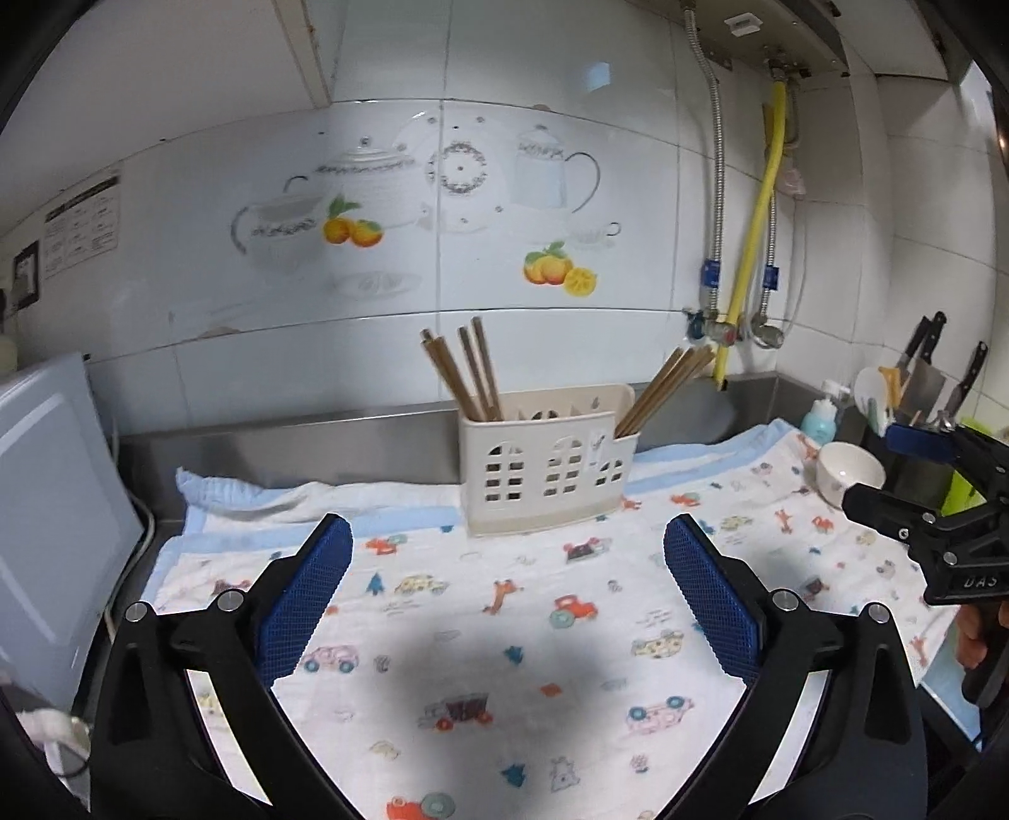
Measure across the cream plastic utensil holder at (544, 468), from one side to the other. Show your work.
Physical size: about 15.2 cm
Opposite edges: (543, 390), (554, 526)
Size in pixels = sqrt((554 - 543)^2 + (526 - 390)^2) = 136 px
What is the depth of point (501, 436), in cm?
35.6
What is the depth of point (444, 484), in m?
0.471
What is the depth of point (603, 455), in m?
0.402
